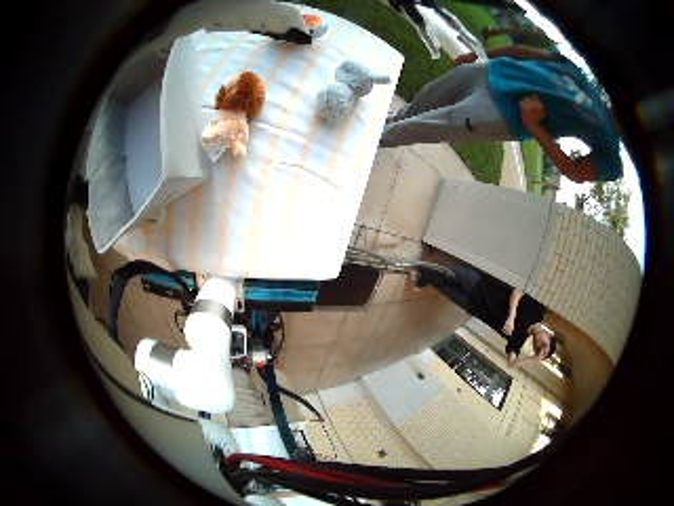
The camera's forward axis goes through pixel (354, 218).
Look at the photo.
From the orange-haired doll seen at (232, 112), how far is the spot at pixel (302, 342)? In inches, please. Format: JSON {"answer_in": 79.2}
How far does the white-clothed table seen at (274, 201) sit from the grey plush seen at (346, 91)? In inches, please. Format: JSON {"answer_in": 10.0}
i need the depth for the grey plush seen at (346, 91)
In inches, please. Format: JSON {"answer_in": 8.9}
How far apart are the spot at pixel (359, 319) and the spot at pixel (378, 91) in real space, point to point? In inches, please. Format: JSON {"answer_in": 80.9}
Verify: the white-clothed table seen at (274, 201) has smaller depth from the camera than the orange-haired doll seen at (232, 112). Format: JSON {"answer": false}
What's the distance to the spot at pixel (359, 319) from the camera position? In inches, please. Format: JSON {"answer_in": 70.9}
Which of the spot at pixel (472, 264) and the spot at pixel (302, 342) is at the front, depth-wise? Format: JSON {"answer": "spot at pixel (472, 264)"}
What distance separates the spot at pixel (293, 315) from the spot at pixel (354, 108)? In inches, please. Format: JSON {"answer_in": 62.8}
